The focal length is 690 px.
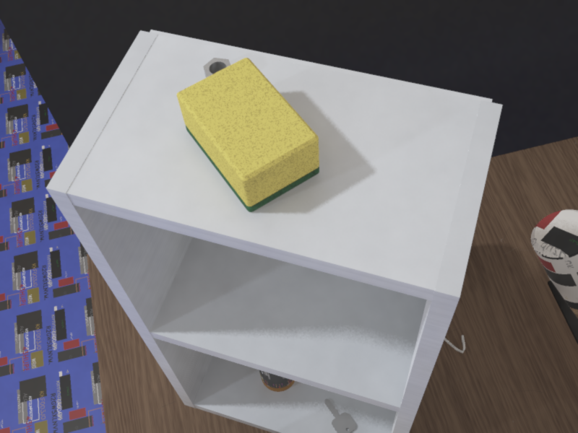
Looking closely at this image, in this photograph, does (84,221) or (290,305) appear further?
(290,305)

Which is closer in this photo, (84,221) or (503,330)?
(84,221)

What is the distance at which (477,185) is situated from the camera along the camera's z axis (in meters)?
0.45

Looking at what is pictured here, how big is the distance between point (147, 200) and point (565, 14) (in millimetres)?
957

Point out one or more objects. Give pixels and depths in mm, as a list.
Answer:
- key (340, 420): 862 mm
- sponge (250, 133): 431 mm

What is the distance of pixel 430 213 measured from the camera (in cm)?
44.0

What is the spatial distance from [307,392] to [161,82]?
51.0 centimetres

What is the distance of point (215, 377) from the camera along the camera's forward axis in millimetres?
902

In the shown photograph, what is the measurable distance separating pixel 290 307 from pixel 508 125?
0.89 metres

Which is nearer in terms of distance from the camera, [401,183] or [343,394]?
[401,183]

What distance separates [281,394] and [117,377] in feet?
0.73

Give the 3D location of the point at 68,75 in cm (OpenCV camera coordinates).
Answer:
(-32.0, -20.5, 100.9)

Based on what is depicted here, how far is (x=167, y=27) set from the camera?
0.98m

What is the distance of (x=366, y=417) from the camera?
2.838 feet

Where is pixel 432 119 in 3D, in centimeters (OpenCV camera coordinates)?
(9.9, -6.7, 47.8)

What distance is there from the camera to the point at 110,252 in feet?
1.80

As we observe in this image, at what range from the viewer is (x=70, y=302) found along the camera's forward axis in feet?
6.28

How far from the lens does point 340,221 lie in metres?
0.44
